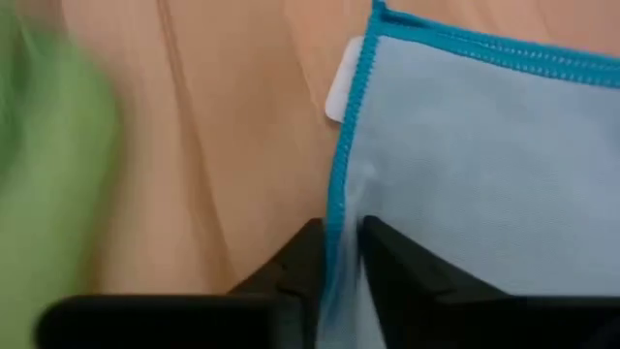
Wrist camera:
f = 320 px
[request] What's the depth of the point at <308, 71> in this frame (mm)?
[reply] The camera is 119 mm from the point at <308, 71>.
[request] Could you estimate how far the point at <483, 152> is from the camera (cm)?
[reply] About 11.0 cm from the camera.
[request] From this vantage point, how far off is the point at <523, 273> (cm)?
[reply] I'd estimate 10.4 cm.
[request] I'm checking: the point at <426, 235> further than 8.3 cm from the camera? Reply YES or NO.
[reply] YES
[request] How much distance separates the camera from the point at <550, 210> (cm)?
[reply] I'd estimate 10.5 cm.
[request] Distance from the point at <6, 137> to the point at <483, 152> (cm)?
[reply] ~16.4 cm
